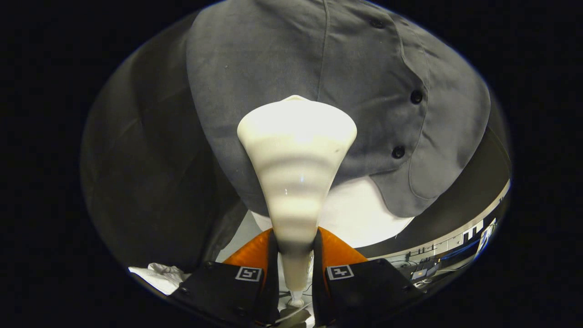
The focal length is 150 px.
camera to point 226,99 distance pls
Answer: 13.6cm
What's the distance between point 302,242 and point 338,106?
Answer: 14.7cm
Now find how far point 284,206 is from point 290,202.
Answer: 0.6cm
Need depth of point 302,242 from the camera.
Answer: 10.9cm
